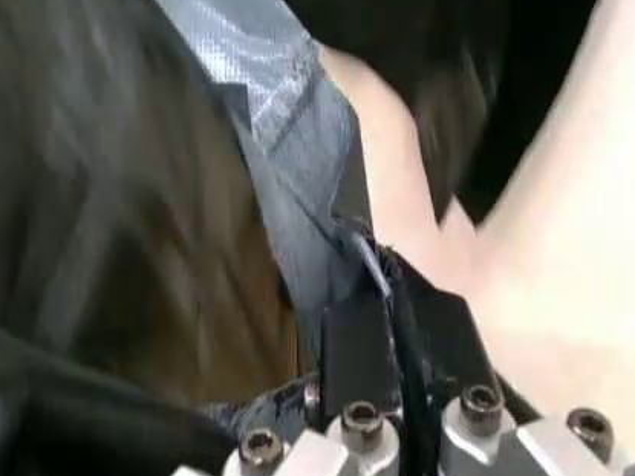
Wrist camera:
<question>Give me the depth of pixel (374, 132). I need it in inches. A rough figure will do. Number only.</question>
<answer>21</answer>
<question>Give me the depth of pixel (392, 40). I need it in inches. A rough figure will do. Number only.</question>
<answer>18</answer>
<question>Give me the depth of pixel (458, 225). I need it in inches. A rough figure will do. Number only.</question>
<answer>20</answer>
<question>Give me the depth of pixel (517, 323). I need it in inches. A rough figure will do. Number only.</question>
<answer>20</answer>
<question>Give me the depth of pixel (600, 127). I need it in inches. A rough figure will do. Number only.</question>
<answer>15</answer>
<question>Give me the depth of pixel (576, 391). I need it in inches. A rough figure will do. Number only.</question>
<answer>19</answer>
